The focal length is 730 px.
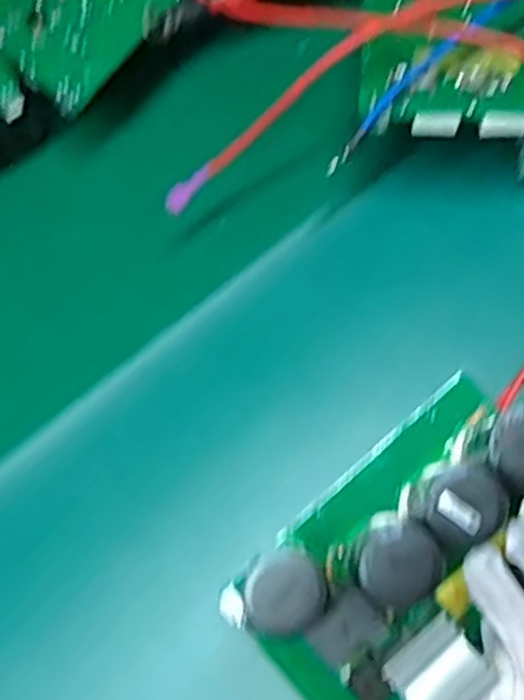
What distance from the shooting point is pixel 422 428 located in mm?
351

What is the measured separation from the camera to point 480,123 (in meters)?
0.358

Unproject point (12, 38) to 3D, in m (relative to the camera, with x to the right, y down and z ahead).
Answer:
(-0.129, -0.162, 0.414)

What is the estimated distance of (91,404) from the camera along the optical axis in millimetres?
436

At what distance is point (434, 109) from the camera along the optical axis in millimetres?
359

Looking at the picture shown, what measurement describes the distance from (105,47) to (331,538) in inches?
10.90

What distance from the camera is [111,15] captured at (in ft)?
1.334

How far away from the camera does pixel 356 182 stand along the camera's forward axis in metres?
0.421

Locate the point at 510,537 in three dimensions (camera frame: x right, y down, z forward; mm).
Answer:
(109, 82, 307)

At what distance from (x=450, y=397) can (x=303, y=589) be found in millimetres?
125

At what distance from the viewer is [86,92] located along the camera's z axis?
39.9 cm

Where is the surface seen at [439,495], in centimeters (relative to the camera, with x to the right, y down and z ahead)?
(7.2, 5.9, 28.8)

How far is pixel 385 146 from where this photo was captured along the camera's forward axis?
41.1 centimetres

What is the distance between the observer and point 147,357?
0.443 m
